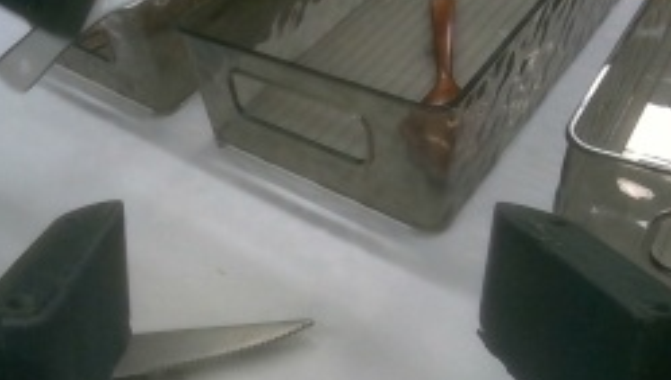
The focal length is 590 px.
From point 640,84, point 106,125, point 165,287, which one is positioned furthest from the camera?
point 106,125

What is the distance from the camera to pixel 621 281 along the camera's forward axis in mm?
78

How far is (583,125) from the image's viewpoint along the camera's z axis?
0.739ft

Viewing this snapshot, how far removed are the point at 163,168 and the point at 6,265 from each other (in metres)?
0.101

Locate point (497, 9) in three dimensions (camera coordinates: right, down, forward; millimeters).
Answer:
(105, -119, 407)

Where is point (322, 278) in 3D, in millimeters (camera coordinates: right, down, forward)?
(-7, 41, 272)

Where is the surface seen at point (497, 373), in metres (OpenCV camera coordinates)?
(0.061, 0.071, 0.236)

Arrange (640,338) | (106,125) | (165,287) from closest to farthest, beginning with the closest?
(640,338) → (165,287) → (106,125)

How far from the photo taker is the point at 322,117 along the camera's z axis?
34.8 centimetres

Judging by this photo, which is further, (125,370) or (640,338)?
(125,370)

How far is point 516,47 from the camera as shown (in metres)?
0.263

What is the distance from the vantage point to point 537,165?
1.012 feet

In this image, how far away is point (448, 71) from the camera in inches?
13.98

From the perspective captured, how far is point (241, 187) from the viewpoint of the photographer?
1.042 feet

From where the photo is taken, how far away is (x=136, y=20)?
320mm

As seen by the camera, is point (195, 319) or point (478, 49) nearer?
point (195, 319)

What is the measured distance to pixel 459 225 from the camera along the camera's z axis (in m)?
0.287

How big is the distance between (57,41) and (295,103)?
158 mm

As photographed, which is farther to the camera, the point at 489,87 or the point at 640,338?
the point at 489,87

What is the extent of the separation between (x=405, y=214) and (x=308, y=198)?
0.053m

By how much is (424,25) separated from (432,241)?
181 mm

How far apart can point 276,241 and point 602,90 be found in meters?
0.153
